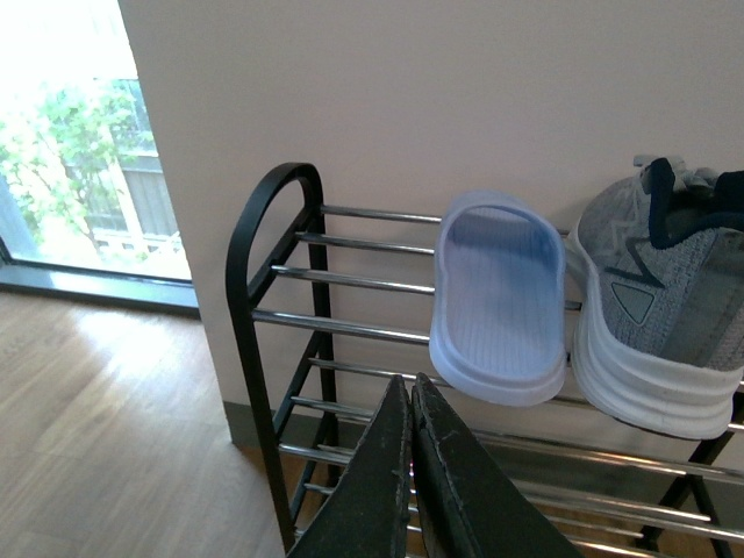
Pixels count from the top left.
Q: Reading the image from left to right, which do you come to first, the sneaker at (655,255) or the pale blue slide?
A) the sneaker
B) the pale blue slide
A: B
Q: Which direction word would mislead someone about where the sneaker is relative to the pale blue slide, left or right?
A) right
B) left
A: B
